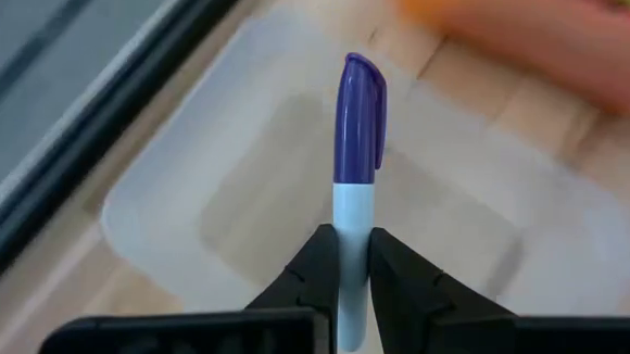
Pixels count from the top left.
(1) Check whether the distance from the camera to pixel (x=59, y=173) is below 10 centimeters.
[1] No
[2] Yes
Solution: 1
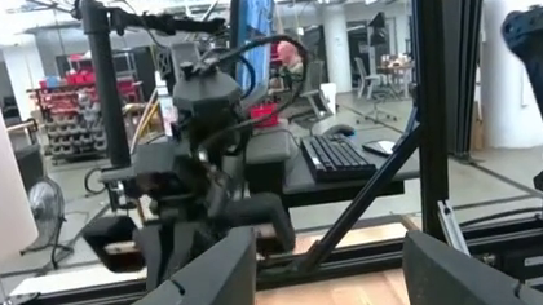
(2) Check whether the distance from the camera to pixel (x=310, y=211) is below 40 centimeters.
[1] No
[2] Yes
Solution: 1
